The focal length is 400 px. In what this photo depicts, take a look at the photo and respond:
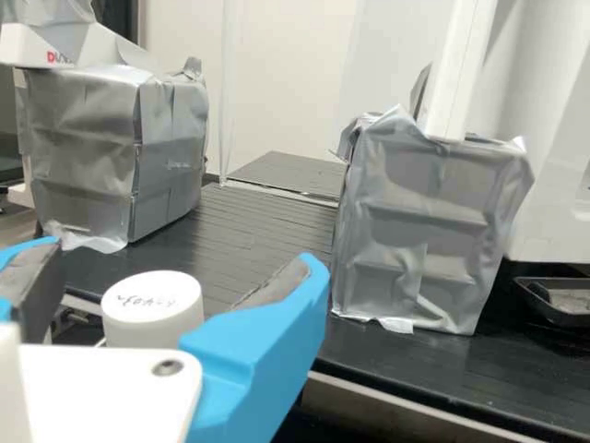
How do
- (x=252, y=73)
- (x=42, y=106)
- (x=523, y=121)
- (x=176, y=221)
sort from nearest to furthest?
(x=523, y=121), (x=42, y=106), (x=176, y=221), (x=252, y=73)

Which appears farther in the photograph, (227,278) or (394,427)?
(227,278)

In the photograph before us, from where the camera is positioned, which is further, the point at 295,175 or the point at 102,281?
the point at 295,175

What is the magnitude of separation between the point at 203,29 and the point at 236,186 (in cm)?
70.6

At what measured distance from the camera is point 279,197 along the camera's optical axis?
1.615 ft

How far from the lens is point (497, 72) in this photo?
26.9 centimetres

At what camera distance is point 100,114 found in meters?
0.260

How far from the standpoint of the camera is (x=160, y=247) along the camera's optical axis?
292mm

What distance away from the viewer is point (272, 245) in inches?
12.84

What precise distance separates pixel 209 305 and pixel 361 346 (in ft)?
0.290

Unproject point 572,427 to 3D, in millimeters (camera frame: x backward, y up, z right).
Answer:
(-178, -91, 120)

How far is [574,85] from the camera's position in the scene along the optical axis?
0.711 feet

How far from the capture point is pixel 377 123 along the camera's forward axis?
204 mm

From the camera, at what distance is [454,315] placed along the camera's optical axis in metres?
0.235

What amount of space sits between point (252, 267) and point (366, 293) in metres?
0.088

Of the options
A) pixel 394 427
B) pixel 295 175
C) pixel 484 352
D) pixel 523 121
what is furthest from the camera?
pixel 295 175

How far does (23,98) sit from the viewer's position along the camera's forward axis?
0.939 ft

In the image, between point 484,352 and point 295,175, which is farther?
point 295,175

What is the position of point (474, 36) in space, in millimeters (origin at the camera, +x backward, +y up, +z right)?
(-195, 89, 84)

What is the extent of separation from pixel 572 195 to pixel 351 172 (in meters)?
0.138

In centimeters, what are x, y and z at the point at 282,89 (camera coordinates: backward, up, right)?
(-102.9, 33.8, -4.1)

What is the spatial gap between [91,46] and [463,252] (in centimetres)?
28.7

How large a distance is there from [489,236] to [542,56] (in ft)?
0.368
